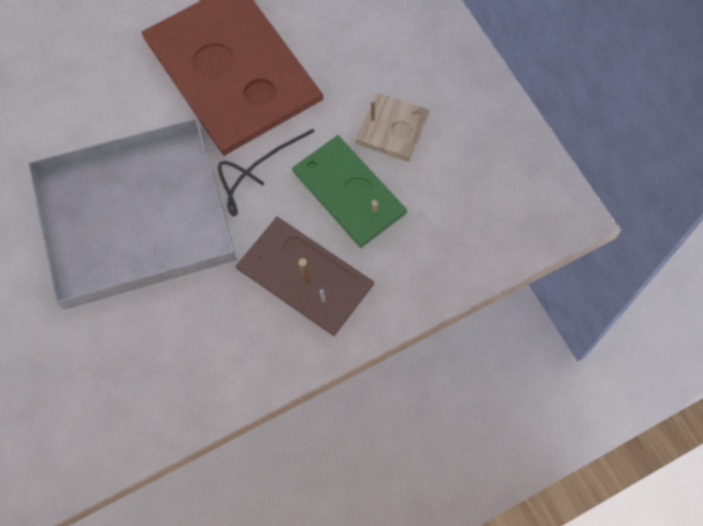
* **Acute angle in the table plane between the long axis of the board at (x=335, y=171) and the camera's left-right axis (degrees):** 51
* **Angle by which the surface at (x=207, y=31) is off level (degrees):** 0
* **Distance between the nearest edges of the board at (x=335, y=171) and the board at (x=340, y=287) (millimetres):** 27
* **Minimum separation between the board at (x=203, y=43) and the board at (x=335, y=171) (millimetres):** 60
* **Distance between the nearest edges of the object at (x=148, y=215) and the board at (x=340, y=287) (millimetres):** 6
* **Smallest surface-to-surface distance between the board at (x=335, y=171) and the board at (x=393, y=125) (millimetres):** 12
